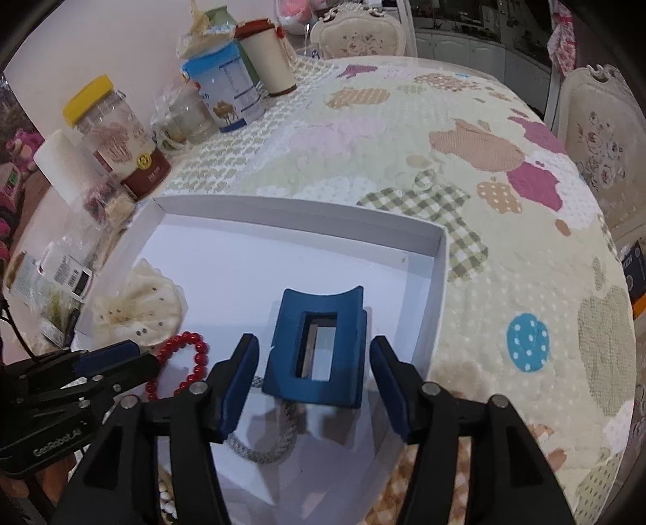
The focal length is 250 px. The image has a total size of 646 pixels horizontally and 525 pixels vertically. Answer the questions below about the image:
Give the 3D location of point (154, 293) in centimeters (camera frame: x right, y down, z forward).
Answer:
(-13.7, 1.5, 18.4)

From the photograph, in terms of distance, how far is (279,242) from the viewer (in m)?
0.206

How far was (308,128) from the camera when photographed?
0.307 metres

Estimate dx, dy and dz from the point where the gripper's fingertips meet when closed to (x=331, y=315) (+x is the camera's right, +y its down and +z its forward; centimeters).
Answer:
(1.0, -1.5, 0.9)

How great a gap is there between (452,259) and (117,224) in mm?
453

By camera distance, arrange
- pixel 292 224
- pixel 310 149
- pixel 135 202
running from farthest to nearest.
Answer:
pixel 135 202, pixel 310 149, pixel 292 224

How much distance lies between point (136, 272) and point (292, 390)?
0.624ft

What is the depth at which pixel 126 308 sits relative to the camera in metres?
0.179

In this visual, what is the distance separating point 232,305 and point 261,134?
0.940 feet

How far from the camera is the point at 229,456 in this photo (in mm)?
127

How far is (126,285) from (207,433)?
0.644 ft

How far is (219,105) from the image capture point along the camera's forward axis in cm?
33.7

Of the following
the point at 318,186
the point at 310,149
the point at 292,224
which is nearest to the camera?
the point at 292,224

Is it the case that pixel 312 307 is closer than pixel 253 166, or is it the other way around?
pixel 312 307

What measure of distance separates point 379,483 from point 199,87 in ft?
1.739

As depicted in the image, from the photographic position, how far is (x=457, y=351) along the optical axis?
12.9 cm

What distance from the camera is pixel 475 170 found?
0.643 ft

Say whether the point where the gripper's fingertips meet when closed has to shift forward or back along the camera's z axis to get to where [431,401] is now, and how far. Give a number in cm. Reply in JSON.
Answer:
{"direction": "back", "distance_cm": 6.2}

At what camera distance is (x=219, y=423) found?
6.3 centimetres

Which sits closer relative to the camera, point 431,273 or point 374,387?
point 374,387

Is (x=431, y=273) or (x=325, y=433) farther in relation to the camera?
(x=431, y=273)

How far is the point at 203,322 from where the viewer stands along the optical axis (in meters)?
0.185

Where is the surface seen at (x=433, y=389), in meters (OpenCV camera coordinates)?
(0.042, 0.039, 0.072)

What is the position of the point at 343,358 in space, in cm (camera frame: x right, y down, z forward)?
(1.6, 4.0, 11.4)

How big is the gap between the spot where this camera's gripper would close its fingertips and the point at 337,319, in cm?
1.9

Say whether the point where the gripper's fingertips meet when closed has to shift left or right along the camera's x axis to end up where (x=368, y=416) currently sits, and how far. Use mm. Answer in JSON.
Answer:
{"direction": "right", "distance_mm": 32}

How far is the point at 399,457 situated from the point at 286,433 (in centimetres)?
7.1
